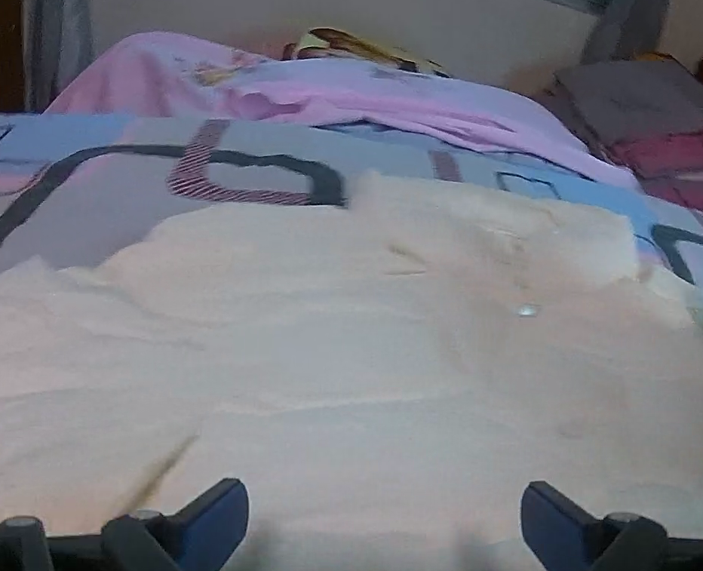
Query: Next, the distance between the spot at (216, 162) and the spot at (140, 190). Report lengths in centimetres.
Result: 7.7 cm
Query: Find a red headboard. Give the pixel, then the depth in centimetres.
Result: Not in the image
